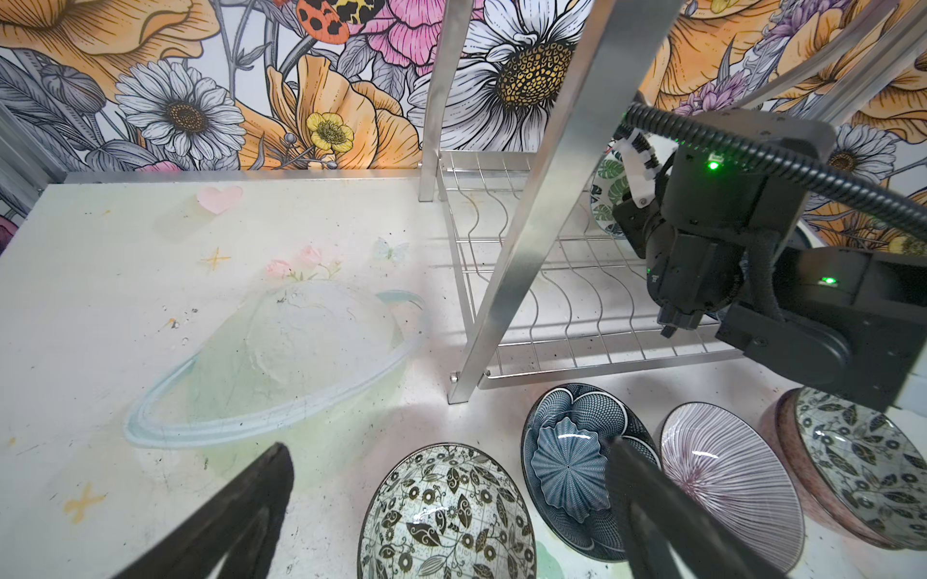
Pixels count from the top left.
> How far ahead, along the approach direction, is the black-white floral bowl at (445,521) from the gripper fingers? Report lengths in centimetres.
9 centimeters
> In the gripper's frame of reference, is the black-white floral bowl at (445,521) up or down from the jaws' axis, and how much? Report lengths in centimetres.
20 centimeters down
